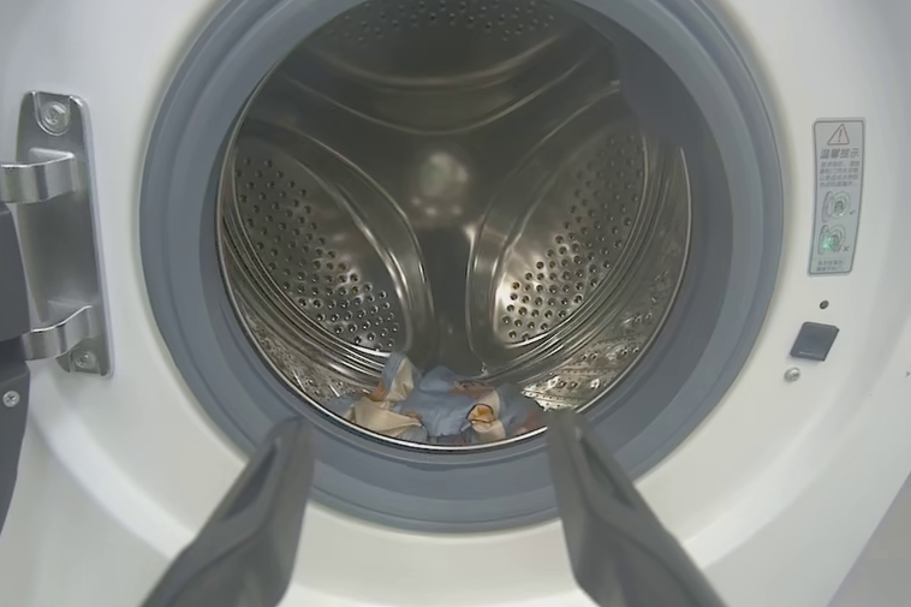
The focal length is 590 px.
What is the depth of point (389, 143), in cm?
60.0
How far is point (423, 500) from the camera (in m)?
0.373
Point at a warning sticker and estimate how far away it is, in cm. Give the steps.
Position in the image: (839, 131)
Opposite edges: (835, 273), (840, 119)
Span in the image = √((840 − 835)² + (273 − 119)²) = 154 px
True span ≈ 8.0 cm
Depth = focal length × true span ÷ span in the image = 590 × 8.0 ÷ 154 = 30.6 cm
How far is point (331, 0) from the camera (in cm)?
24.5
